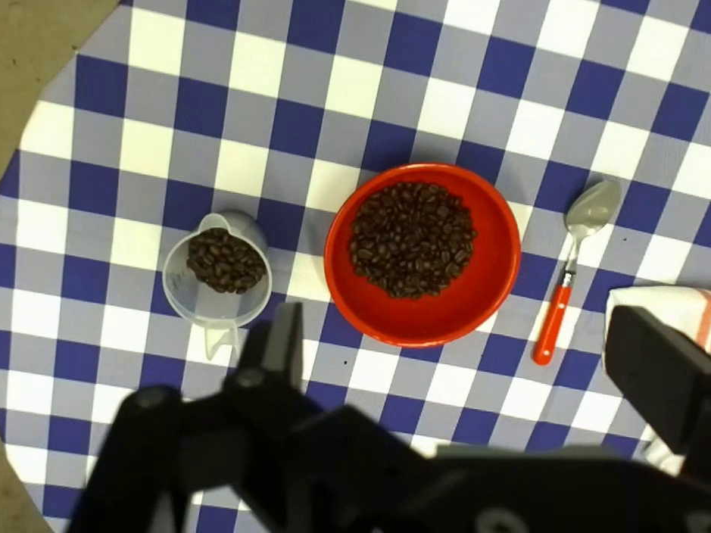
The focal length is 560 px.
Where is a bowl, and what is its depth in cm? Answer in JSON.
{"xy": [415, 327], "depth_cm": 49.7}
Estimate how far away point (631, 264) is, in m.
0.527
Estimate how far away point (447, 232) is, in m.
0.486
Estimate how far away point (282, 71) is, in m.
0.453
